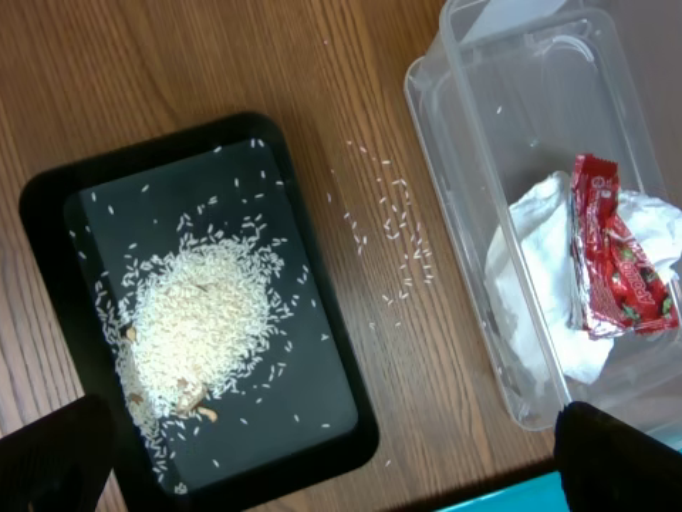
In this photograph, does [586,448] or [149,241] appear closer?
[586,448]

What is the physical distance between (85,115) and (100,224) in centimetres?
8.3

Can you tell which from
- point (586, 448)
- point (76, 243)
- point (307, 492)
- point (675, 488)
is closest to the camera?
point (675, 488)

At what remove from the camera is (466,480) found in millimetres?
389

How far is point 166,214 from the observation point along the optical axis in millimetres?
353

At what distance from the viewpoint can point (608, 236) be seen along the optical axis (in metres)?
0.33

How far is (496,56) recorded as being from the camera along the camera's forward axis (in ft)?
1.24

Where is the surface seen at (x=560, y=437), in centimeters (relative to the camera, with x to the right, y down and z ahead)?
(4.5, 3.8, 9.5)

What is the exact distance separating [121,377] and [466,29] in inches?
14.28

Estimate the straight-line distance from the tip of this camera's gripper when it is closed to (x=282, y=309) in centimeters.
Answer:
27.4

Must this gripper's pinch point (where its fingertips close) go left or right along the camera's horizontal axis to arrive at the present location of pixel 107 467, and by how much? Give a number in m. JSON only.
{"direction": "left", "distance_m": 0.047}

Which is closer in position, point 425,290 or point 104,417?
point 104,417

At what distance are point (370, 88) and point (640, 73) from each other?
223 millimetres

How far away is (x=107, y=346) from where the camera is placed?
350 mm

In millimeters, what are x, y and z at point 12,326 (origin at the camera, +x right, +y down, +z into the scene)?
(-250, 53, 346)

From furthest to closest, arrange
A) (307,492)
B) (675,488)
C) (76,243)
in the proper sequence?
1. (307,492)
2. (76,243)
3. (675,488)

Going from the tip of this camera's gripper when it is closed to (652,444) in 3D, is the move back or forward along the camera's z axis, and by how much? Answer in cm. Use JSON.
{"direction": "back", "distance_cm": 2.2}

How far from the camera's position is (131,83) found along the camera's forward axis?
0.35 m

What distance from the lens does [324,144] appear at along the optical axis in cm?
37.0

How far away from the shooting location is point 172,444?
0.36m

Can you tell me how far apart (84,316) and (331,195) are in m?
0.21

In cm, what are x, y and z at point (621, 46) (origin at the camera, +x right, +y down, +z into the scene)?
(23.6, -17.6, 38.6)

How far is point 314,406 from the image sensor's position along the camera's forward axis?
37.0 cm

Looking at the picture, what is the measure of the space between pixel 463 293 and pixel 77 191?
31.4cm

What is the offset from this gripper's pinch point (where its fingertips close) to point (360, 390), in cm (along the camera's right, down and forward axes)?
(1.7, 7.4, 27.6)

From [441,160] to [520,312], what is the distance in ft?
0.44

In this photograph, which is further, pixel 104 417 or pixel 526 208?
pixel 526 208
